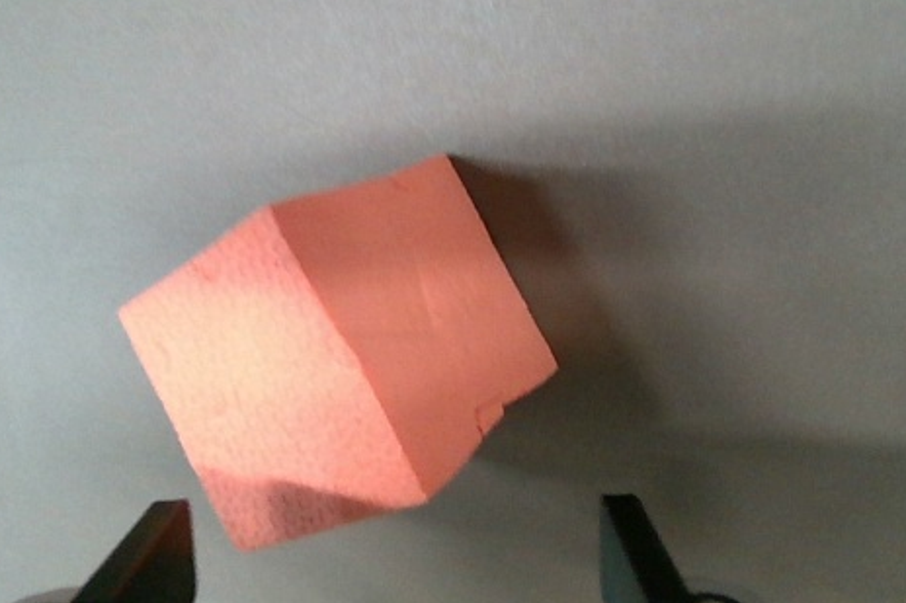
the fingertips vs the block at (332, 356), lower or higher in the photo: lower
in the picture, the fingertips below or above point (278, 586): above
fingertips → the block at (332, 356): 5 centimetres
